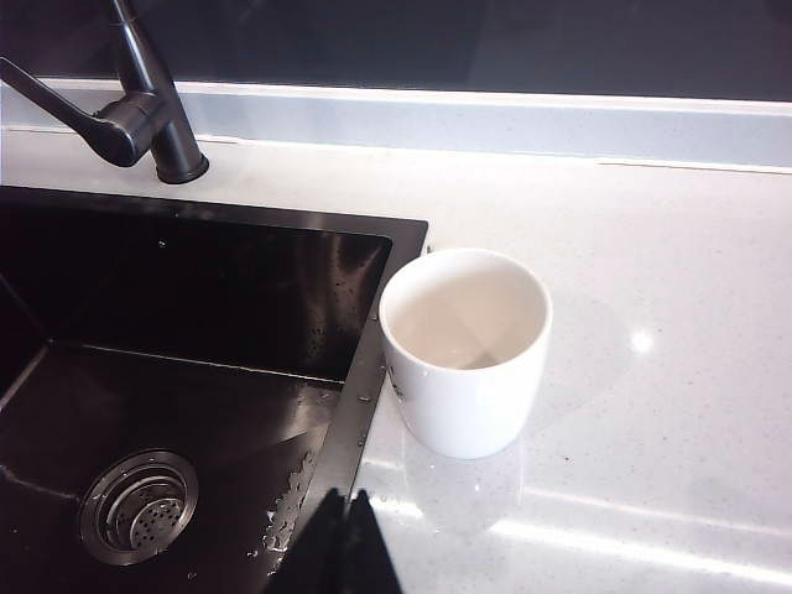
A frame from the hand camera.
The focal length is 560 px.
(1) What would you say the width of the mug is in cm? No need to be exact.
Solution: Around 8 centimetres across.
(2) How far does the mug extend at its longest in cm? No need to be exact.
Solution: I'd guess 12 centimetres.
